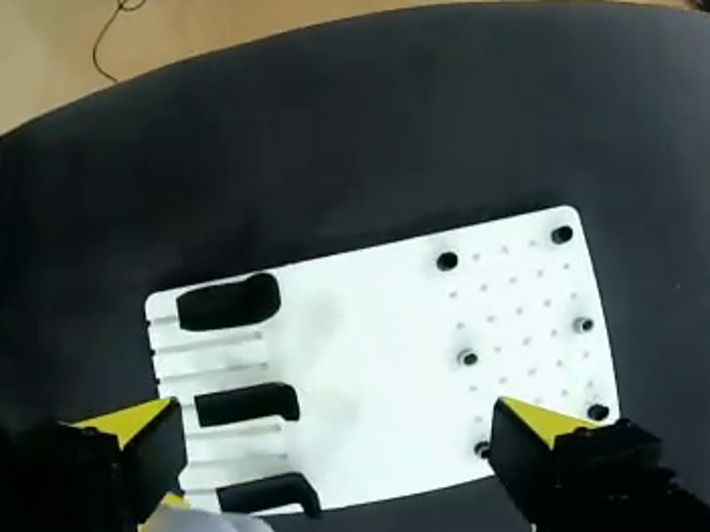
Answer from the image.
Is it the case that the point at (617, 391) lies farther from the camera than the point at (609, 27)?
no

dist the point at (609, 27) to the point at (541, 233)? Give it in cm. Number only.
22.2

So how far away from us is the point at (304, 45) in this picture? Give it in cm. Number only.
30.1

